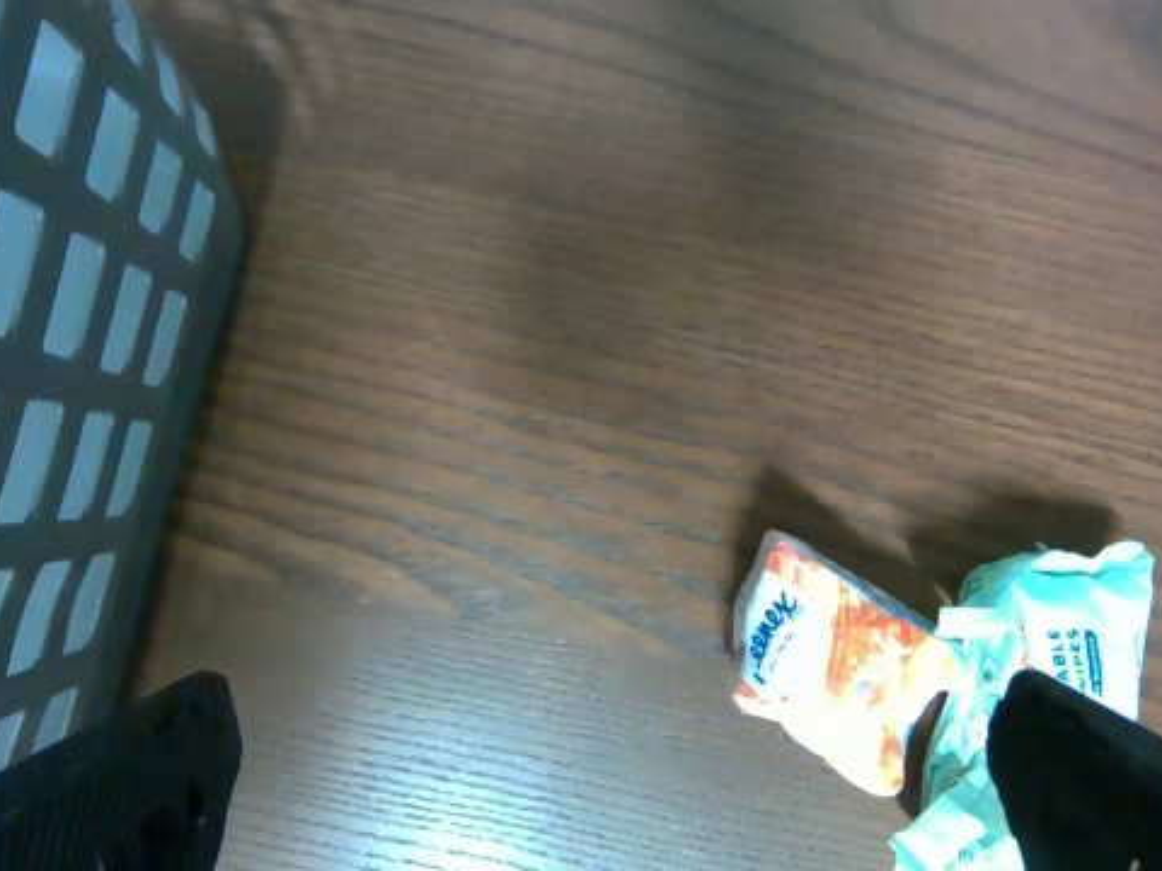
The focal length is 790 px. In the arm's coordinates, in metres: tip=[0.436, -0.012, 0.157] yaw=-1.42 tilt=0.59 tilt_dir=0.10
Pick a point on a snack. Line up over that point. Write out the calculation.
Snack: at (850, 666)
Where the gripper would land: (589, 607)
Gap right in the picture ≈ 0.072 m
Gap up in the picture ≈ -0.013 m
Picture right, in the arm's axes = (cos(yaw), sin(yaw)) = (cos(-1.42), sin(-1.42)) = (0.150, -0.989)
Picture up, in the arm's axes = (-sin(yaw), cos(yaw)) = (0.989, 0.150)
Move = gap right · picture right + gap up · picture up = 0.072 · (0.150, -0.989) + (-0.013) · (0.989, 0.150) = (-0.002, -0.073) m
New position = tip + move = (0.436, -0.012) + (-0.002, -0.073) = (0.434, -0.085) m
Length of the move = √((-0.002)² + (-0.073)²) = 0.073 m
Lined up before the move (within 0.02 m)? 0.073 ≥ 0.02, so no
